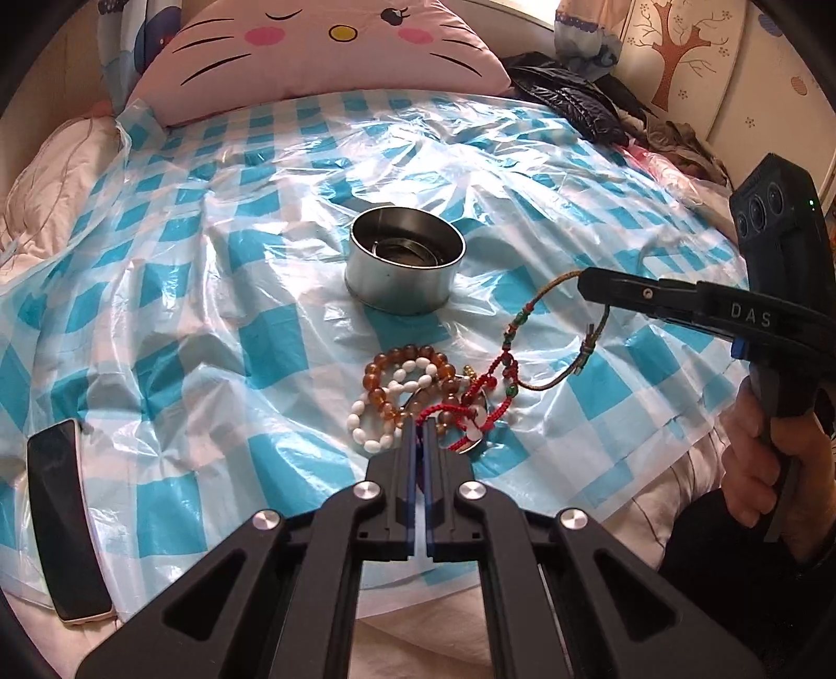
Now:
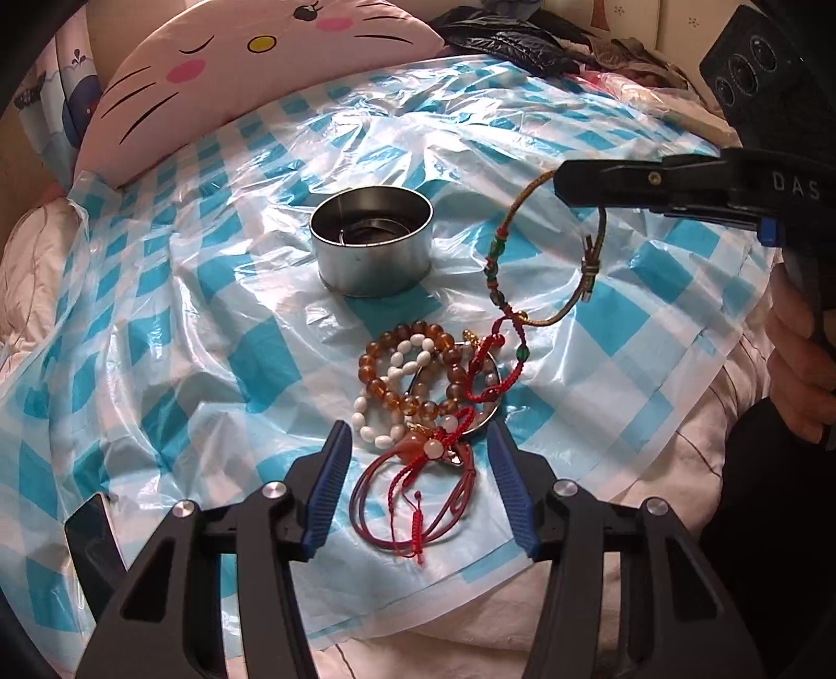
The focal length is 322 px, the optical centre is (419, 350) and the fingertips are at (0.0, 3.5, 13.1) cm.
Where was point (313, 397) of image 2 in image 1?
[316, 389]
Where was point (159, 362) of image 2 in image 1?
[169, 312]
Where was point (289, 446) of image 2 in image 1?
[285, 428]
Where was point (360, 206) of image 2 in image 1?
[399, 224]
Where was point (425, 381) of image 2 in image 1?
[421, 401]
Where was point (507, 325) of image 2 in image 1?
[501, 369]
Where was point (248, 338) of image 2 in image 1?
[266, 317]
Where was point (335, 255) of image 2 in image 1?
[367, 264]
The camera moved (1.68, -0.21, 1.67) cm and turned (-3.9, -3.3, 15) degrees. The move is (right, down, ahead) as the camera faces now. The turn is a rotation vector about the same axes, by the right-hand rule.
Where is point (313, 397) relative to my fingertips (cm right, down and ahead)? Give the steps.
Same point in image 1: (316, 389)
Lens distortion: small
Corrected for the turn = (316, 389) rotated by (3.9, 3.3, -15) degrees = (347, 389)
Shift in x = 347 - 313 = 34 px
Pixels from centre = 347 - 419 = -72 px
Depth = (focal length * move right - pixels from centre * move ahead) / shift = (322 * 1.68 - (-72) * 1.67) / 34 = (540.96 - (-120.24)) / 34 = 661.2 / 34 = 19.4 cm
Right of the camera: about -6.7 cm
Down from the camera: about 3.0 cm
Offset = (right, down, depth) - fingertips = (-6.7, 3.0, 19.4) - (0.0, 3.5, 13.1) = (-6.7, -0.5, 6.3) cm
If I closed now, would that point be between the fingertips? no
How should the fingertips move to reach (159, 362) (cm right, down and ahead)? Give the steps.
Same point in image 1: (169, 312)
Lens distortion: too large to triangulate
Depth: about 20.8 cm
Right of the camera: about -22.2 cm
Down from the camera: about 1.0 cm
Offset = (right, down, depth) - fingertips = (-22.2, 1.0, 20.8) - (0.0, 3.5, 13.1) = (-22.2, -2.5, 7.7) cm
If I closed now, would that point be between the fingertips? no
